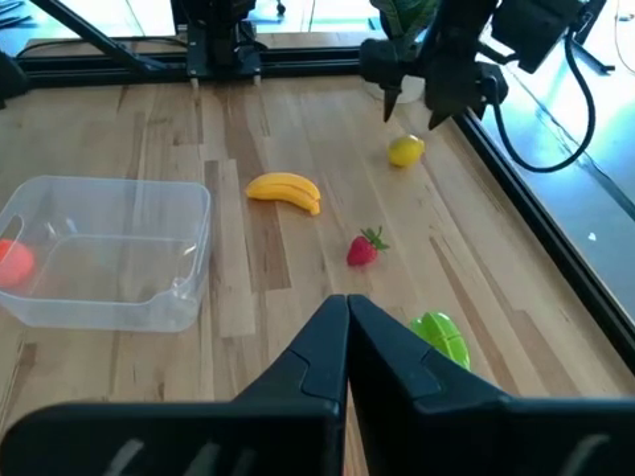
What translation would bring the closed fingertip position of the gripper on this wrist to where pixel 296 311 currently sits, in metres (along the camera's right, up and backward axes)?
(-0.029, -0.058, -0.340)

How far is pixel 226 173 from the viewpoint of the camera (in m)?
0.580

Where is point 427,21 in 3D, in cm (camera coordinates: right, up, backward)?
(16.9, 33.1, -66.1)

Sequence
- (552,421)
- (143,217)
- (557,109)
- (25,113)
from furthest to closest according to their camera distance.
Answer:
(557,109) > (25,113) > (143,217) > (552,421)

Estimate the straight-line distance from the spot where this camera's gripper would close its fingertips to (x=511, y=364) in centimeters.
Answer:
38.8

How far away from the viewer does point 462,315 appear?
0.465 meters

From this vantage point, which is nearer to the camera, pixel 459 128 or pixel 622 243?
pixel 459 128

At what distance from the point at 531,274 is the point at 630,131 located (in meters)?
2.487

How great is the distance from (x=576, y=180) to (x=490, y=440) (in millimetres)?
2413

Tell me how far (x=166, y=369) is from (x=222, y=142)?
0.349 metres

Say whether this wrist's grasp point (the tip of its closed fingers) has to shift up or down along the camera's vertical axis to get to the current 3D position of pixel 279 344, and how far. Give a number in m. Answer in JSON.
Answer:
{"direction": "down", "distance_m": 0.086}

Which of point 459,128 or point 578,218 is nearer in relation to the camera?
point 459,128

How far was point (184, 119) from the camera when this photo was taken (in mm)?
651

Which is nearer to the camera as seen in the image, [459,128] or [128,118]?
[128,118]

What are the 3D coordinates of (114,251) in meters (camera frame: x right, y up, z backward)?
(-0.229, -0.016, -0.477)

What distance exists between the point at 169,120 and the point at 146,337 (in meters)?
0.366

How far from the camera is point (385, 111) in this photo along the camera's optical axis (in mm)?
607

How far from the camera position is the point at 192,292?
1.335 feet

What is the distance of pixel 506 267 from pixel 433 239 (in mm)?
90

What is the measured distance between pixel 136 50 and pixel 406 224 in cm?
57.5

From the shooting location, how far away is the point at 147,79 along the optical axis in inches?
27.71

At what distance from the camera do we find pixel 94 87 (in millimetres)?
687

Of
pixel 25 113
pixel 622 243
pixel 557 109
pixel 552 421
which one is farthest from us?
pixel 557 109

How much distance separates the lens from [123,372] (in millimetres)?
389

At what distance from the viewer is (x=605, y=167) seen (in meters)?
2.178

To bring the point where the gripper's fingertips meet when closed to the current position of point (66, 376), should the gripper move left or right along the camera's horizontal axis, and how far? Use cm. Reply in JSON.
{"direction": "left", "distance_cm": 23.5}

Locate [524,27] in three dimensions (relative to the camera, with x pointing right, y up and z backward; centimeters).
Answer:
(22.4, 22.9, -47.0)
